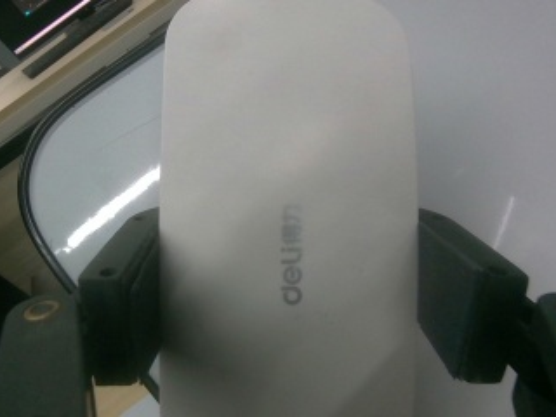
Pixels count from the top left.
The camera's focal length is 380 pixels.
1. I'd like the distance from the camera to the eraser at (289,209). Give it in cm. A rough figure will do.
Somewhere near 9 centimeters.
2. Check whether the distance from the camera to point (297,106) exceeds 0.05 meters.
Yes
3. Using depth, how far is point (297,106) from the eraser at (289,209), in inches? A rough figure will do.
Looks like 1 inch.
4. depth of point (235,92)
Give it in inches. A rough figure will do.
Close to 4 inches.
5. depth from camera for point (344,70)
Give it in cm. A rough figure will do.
10 centimeters from the camera.
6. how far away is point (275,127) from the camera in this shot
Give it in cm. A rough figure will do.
I'd estimate 9 centimeters.
